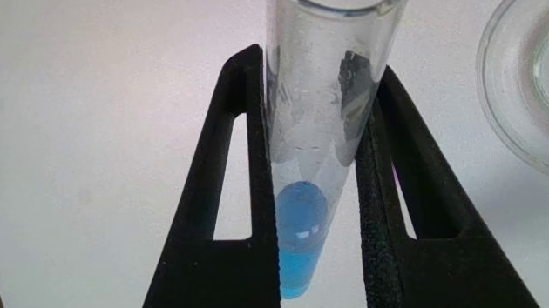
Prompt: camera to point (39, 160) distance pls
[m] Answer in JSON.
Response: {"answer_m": 0.405}

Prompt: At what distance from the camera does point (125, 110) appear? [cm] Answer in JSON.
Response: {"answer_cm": 36.6}

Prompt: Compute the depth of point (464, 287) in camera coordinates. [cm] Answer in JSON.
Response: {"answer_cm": 7.7}

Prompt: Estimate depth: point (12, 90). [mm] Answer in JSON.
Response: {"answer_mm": 409}

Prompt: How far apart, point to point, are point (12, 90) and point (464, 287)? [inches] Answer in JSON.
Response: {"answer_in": 15.9}

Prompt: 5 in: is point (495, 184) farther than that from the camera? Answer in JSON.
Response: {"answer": true}

